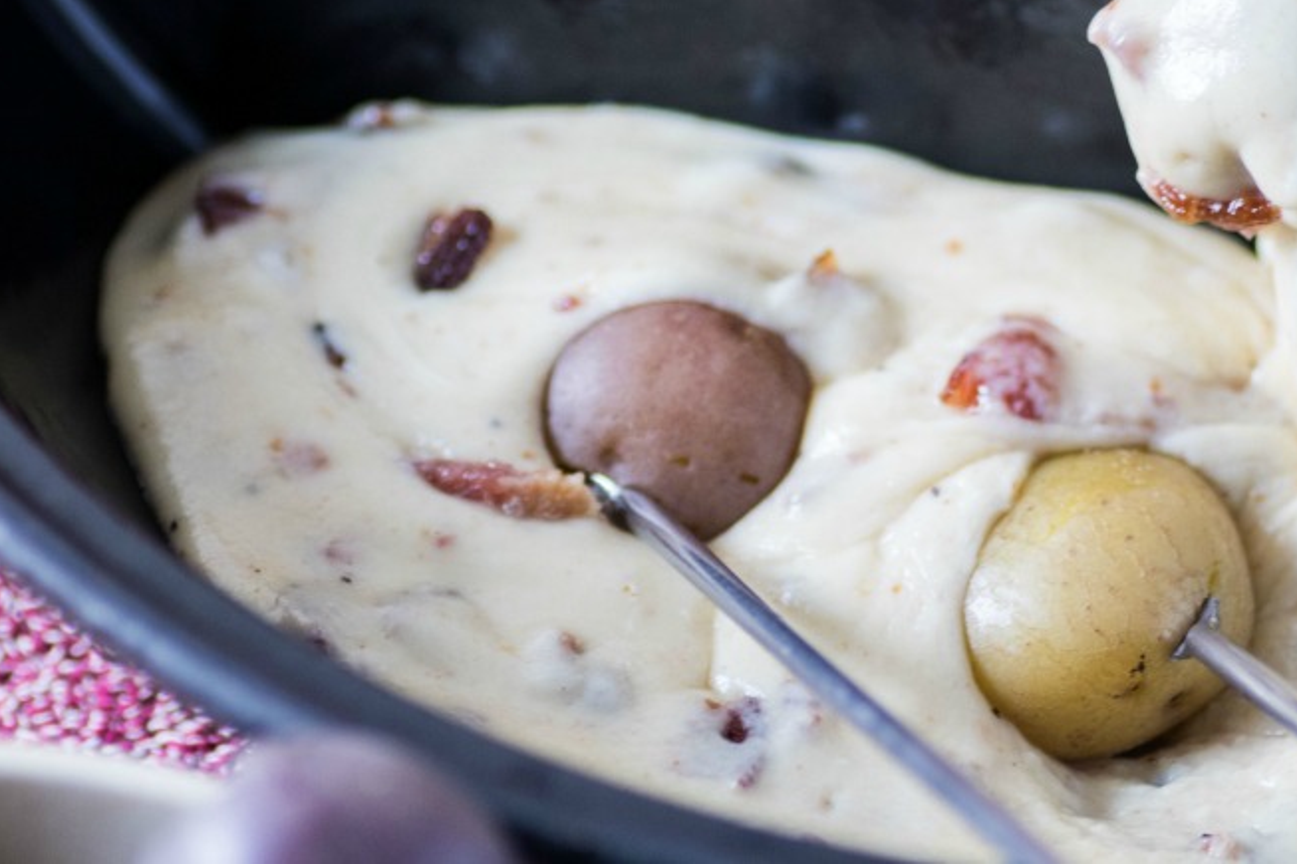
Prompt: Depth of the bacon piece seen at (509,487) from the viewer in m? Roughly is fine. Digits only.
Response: 0.36

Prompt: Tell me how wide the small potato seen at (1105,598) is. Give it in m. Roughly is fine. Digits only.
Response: 0.03

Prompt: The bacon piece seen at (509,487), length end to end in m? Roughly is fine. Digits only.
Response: 0.02

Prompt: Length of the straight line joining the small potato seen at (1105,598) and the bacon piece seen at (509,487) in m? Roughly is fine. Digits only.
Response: 0.07

